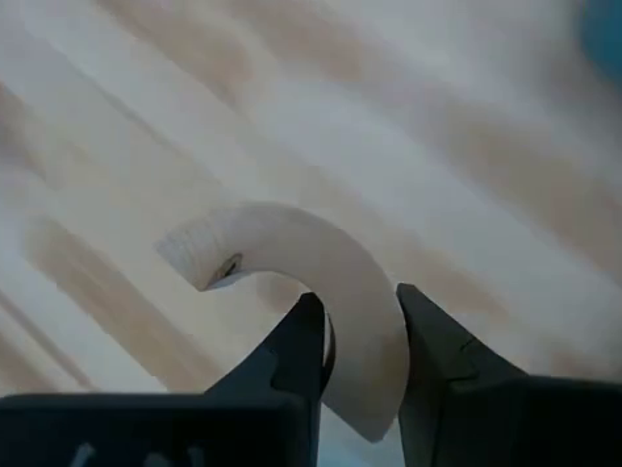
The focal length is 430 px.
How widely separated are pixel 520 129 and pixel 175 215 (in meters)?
0.225

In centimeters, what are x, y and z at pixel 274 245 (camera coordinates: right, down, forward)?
(-0.8, 0.3, 9.5)

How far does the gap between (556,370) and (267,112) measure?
232 millimetres

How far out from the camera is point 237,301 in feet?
0.921

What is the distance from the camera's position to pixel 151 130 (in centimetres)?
30.4

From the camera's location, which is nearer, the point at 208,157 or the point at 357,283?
the point at 357,283

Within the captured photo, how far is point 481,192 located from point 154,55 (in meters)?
0.245

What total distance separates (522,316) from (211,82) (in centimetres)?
24.9

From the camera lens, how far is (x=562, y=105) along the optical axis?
244mm

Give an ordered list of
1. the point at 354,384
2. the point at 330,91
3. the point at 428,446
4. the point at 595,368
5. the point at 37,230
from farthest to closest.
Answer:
1. the point at 37,230
2. the point at 330,91
3. the point at 595,368
4. the point at 354,384
5. the point at 428,446

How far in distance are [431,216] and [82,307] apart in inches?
10.03

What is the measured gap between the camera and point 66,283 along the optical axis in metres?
0.313

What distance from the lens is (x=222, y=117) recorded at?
292 millimetres

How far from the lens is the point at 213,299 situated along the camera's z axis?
0.934ft

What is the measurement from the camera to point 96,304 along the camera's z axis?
30.6 centimetres

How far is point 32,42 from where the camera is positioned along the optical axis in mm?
334

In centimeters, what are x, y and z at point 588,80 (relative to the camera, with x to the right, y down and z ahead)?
(15.6, -8.6, 24.2)

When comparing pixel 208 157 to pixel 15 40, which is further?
pixel 15 40

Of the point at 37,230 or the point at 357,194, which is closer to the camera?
the point at 357,194

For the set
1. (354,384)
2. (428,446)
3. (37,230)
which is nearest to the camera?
(428,446)

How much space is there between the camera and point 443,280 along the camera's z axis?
0.828 ft

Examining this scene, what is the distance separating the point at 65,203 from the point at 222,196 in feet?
0.428

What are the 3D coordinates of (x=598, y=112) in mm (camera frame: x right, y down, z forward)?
(160, -67, 239)
